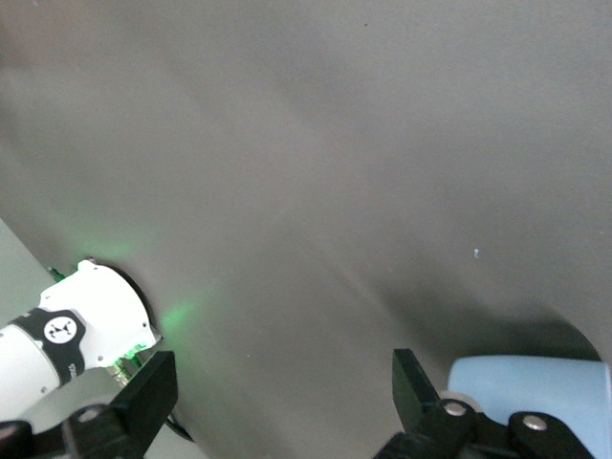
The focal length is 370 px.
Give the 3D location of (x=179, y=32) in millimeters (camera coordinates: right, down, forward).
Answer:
(-122, -190, 346)

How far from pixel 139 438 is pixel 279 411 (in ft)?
1.509

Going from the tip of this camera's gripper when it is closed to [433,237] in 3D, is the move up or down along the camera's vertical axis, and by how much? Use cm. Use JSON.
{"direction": "up", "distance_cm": 5.9}

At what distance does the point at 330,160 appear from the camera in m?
0.324

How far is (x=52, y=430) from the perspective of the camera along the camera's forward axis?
0.108m

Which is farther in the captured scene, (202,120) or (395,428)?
(395,428)

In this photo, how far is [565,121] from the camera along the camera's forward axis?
23.0 centimetres

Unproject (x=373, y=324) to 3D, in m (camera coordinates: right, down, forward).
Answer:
(0.066, 0.093, 0.379)

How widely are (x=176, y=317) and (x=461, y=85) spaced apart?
1.649 ft

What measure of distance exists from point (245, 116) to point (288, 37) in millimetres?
83

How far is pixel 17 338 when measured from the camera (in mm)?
486

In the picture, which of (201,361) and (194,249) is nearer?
(194,249)

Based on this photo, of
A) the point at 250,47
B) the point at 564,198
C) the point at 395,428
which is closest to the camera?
the point at 564,198

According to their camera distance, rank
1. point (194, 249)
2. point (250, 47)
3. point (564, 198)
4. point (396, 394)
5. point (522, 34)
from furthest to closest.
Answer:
point (194, 249) > point (250, 47) > point (564, 198) > point (522, 34) > point (396, 394)

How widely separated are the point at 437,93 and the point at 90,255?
61.3cm

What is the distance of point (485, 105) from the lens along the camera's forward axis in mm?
249

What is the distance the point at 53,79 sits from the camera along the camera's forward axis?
473mm

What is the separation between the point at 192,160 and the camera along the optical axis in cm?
40.8

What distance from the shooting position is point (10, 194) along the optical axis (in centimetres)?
69.1

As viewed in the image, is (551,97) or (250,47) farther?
(250,47)

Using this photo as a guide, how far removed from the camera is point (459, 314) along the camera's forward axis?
1.065 ft

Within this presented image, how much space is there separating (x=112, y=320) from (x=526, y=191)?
0.569m

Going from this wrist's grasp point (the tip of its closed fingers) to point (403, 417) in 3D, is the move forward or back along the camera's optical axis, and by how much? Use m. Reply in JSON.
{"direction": "back", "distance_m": 0.031}

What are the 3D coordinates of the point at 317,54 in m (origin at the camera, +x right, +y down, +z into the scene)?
(0.007, -0.141, 0.290)

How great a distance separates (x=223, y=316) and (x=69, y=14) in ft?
1.305

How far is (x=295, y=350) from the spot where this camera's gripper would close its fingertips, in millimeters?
306

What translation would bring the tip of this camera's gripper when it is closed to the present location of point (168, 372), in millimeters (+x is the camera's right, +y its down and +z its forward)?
(-45, -7, -19)
